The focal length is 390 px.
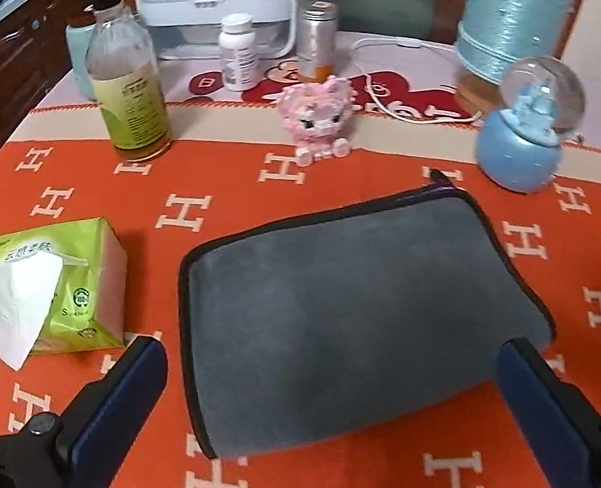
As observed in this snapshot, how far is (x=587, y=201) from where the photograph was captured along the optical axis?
0.389m

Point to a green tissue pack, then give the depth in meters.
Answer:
(61,291), 0.254 meters

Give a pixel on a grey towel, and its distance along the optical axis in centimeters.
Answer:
[355, 300], 30.6 centimeters

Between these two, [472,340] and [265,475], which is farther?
[472,340]

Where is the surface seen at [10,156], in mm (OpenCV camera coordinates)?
(-422, -120, 444)

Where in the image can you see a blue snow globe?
(528,134)

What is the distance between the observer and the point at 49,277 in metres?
0.249

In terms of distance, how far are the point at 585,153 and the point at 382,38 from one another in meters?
0.390

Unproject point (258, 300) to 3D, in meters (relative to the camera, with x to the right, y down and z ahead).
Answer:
(-0.033, 0.044, 0.307)

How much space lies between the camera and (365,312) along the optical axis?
0.300 metres

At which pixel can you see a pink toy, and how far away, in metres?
(320, 115), 0.379 metres

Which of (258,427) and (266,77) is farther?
(266,77)

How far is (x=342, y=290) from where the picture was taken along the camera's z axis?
313mm

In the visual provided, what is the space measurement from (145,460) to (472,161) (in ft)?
1.466

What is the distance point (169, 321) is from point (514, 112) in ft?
1.260

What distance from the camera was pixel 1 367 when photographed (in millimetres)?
276

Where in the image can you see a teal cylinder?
[514,20]

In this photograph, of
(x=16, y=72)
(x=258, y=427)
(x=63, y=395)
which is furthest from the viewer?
(x=16, y=72)

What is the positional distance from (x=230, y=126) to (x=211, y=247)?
187 mm

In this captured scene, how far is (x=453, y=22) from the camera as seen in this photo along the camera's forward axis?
62.4cm

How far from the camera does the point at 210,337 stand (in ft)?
0.947

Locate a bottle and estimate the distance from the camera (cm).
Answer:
(128, 84), 33.7 cm

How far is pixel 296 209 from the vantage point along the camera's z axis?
0.380 meters
